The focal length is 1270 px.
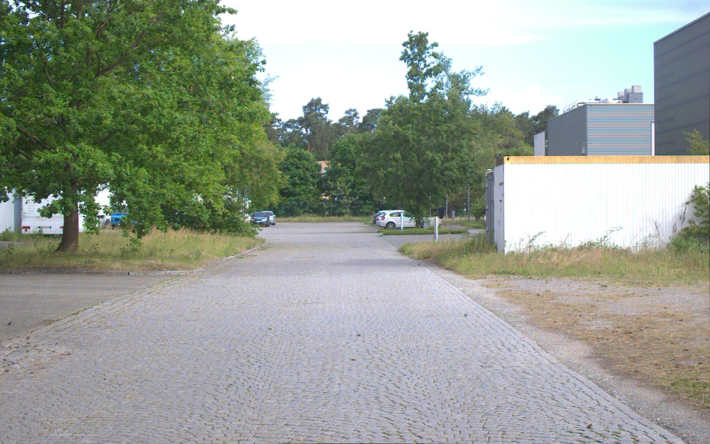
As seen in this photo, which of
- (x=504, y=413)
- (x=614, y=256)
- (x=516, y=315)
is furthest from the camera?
(x=614, y=256)

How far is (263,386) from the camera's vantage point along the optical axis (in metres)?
10.8

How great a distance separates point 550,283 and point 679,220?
888 centimetres

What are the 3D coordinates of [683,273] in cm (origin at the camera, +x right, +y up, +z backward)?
(709, -119, -2717)

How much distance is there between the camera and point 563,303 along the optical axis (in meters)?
19.9

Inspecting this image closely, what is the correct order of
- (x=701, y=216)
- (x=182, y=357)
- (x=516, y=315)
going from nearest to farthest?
(x=182, y=357) < (x=516, y=315) < (x=701, y=216)

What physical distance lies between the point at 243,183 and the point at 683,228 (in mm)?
32860

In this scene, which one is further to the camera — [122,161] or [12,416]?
[122,161]

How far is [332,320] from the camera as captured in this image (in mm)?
16968

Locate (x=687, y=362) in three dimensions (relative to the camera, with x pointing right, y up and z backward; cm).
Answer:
(329, -141, -1244)

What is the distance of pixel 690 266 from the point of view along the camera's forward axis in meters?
28.9

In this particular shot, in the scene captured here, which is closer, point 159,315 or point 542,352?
point 542,352

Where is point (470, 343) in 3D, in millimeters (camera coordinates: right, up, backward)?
(1345, -1425, -14450)

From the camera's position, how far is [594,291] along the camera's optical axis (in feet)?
73.4

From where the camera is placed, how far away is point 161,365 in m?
12.4

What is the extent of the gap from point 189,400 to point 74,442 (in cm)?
184

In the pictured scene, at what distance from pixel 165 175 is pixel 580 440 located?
25.2m

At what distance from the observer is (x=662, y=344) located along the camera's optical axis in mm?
14044

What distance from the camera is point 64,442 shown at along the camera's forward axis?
8391 millimetres

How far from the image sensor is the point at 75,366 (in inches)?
496

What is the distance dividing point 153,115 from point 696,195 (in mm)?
13709

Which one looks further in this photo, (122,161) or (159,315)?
(122,161)

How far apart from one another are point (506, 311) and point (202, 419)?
9812mm
